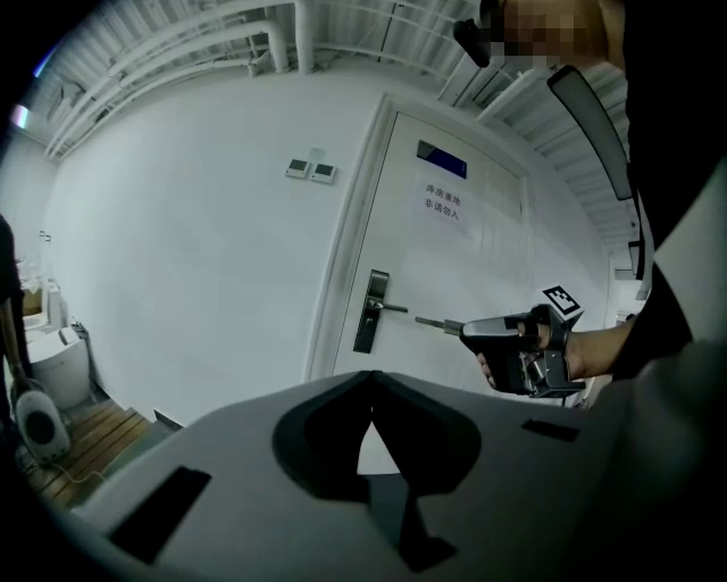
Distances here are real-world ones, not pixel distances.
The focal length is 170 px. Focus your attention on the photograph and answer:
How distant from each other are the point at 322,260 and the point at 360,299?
0.208m

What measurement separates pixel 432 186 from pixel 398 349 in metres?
0.738

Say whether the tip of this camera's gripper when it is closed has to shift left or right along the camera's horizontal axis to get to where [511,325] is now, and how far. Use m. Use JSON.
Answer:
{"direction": "right", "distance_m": 0.192}

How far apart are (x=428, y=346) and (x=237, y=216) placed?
968mm

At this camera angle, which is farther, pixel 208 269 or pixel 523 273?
pixel 523 273

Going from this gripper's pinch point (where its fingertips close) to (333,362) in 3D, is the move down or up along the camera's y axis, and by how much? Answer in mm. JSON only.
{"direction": "down", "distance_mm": 239}

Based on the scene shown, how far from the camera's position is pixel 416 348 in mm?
697

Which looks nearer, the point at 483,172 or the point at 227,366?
the point at 227,366

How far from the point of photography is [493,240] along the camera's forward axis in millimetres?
740

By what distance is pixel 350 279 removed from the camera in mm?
649

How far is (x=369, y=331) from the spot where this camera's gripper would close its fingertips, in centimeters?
56.2

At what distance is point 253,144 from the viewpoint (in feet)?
1.828

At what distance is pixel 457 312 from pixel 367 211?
1.911ft

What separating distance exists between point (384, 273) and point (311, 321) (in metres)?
0.335

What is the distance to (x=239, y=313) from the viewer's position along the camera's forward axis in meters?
0.584

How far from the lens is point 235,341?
0.583 metres

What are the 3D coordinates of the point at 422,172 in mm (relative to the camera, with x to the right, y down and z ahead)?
(258, -538, 678)

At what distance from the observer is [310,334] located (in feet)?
2.051

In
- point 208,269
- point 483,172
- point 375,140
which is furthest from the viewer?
point 483,172

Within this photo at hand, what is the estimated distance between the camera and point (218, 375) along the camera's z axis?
1.871 feet

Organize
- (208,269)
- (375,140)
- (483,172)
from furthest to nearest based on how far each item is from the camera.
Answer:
(483,172) > (375,140) > (208,269)

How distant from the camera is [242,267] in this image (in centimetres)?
58.1

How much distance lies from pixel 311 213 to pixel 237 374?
2.419ft

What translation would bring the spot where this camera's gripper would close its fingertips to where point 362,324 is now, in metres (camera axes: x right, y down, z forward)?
(-0.018, 0.084, 0.547)

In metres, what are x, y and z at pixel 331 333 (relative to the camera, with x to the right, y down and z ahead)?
(-0.131, 0.170, 0.635)

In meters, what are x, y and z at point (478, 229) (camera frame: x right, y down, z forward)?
(0.553, -0.294, 0.726)

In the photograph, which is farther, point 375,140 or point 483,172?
point 483,172
